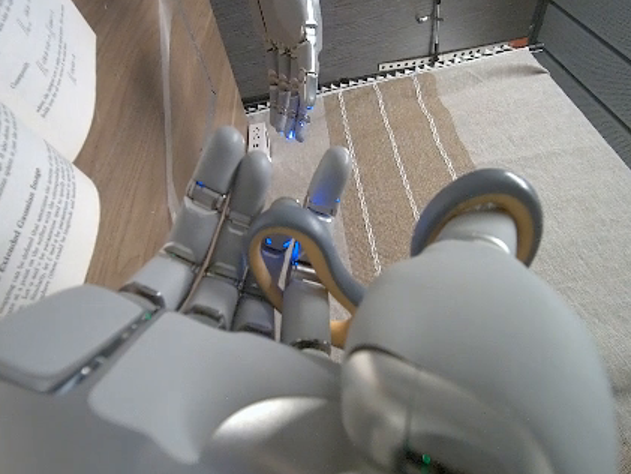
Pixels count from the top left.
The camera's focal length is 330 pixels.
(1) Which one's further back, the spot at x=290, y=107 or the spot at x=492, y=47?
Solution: the spot at x=492, y=47
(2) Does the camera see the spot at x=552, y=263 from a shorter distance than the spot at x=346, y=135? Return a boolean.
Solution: true
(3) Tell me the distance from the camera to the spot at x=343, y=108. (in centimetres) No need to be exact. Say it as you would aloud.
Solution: one hundred one centimetres
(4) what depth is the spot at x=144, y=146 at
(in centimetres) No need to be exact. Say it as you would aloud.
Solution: thirty-nine centimetres
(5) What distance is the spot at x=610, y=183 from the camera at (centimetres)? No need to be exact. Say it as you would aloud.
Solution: seventy centimetres
